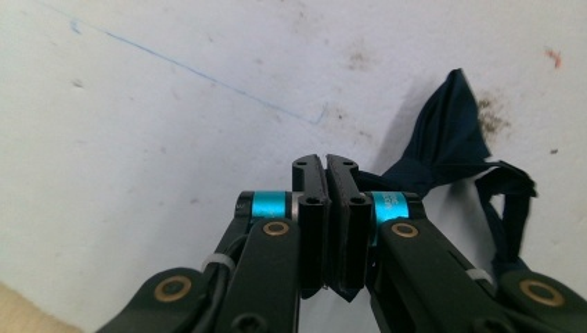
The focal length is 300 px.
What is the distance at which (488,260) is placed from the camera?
144 millimetres

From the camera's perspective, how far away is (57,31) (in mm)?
167

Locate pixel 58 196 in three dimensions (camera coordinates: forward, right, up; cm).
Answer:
(15.3, -12.0, -1.5)

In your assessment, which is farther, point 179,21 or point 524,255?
point 179,21

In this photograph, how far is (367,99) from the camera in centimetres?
16.0

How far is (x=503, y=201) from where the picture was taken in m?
0.15

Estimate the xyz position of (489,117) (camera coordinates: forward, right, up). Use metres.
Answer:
(0.158, 0.104, 0.026)

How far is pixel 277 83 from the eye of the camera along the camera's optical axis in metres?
0.16

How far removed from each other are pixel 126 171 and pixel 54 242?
0.160 feet

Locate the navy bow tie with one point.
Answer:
[449,139]

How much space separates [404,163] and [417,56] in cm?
6.3

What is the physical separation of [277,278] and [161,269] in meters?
0.11

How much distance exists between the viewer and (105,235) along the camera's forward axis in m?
0.15

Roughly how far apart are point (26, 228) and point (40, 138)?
4.7cm

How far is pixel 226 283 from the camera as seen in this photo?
0.204 ft

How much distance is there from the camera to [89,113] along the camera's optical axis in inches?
6.29

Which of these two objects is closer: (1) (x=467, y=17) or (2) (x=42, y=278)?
(2) (x=42, y=278)

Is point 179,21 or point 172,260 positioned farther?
point 179,21
